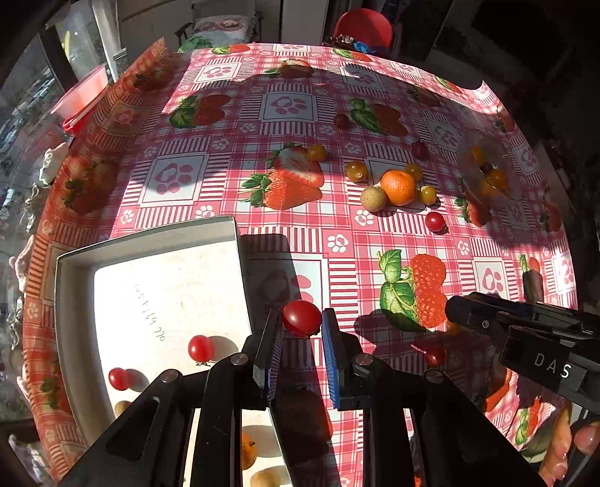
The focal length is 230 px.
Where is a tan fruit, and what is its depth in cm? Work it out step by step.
Position in the image: (374, 198)
Edge pixels: (373, 185), (373, 212)
Span in the image = 212 - 185 = 27 px
Real span: about 2.5 cm
Depth = focal length * real span / span in the image = 230 * 2.5 / 27 = 21.3 cm
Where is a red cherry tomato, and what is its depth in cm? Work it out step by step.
Position in the image: (300, 315)
Edge pixels: (301, 300), (301, 336)
Span in the image = 336 - 300 = 36 px
Real span: about 1.9 cm
Depth = focal length * real span / span in the image = 230 * 1.9 / 36 = 12.1 cm
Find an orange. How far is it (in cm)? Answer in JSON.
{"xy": [398, 185], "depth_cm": 20.4}
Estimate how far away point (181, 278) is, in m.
0.184
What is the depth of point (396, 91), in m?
0.313
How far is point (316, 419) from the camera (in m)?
0.164
